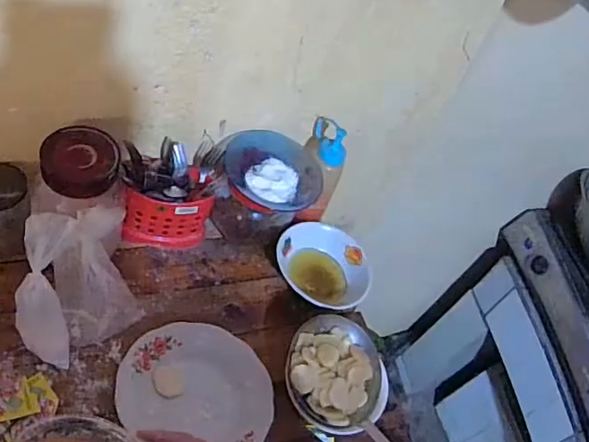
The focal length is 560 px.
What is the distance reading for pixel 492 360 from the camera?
1647mm

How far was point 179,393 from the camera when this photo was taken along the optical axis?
698mm

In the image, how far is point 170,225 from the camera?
0.818 m

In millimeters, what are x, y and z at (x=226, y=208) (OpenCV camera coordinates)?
(-105, -19, 852)

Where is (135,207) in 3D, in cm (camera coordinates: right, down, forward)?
(-23.4, -2.0, 79.6)

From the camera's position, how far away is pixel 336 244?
0.936 meters

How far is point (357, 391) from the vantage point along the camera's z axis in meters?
0.759

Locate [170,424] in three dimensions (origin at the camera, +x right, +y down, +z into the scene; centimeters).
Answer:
(-14.9, 26.1, 66.5)

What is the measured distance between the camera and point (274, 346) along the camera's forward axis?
83.4cm

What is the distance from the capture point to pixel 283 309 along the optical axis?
0.865 m

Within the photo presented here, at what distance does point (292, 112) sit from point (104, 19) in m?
0.347

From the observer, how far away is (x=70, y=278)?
2.342 feet

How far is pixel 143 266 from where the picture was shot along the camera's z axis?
830 millimetres

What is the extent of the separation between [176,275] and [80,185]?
25.7 centimetres
